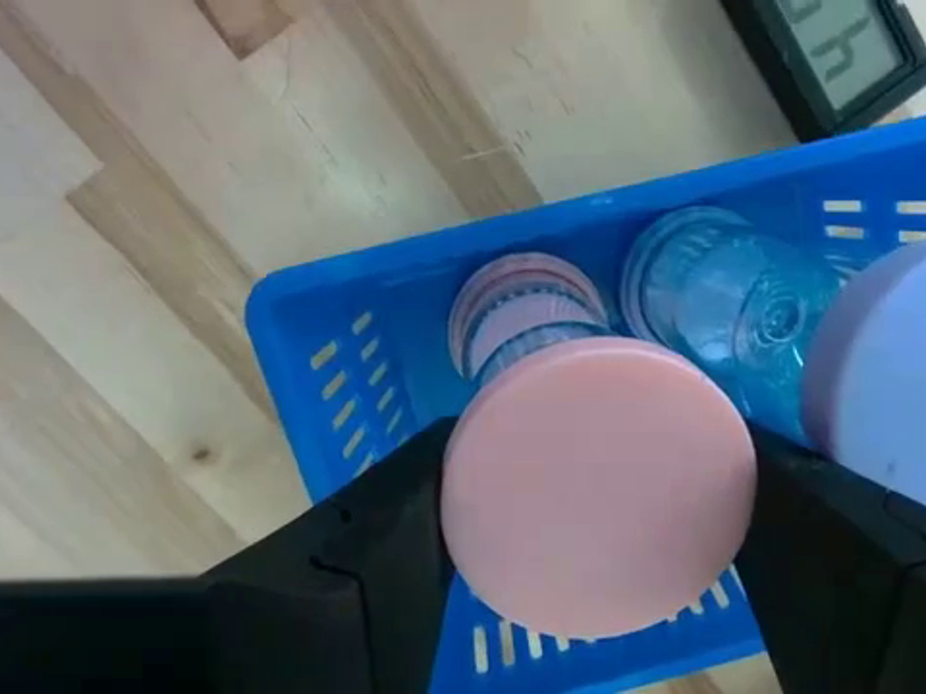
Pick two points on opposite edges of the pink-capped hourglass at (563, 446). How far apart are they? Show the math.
Physical span ≈ 4.2 cm
Endpoints: (450, 441), (752, 455)
Apparent span = √((752 - 450)² + (455 - 441)²) = 302 px
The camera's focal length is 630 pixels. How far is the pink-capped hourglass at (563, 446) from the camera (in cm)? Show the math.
Distance from the camera = focal length · physical span / apparent span = 630 · 4.2 / 302 = 8.8 cm
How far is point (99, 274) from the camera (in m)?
0.166
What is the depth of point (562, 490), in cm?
8.5
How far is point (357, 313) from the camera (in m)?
0.162
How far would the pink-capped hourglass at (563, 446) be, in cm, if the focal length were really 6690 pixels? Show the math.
Distance from the camera = focal length · physical span / apparent span = 6690 · 4.2 / 302 = 93.0 cm
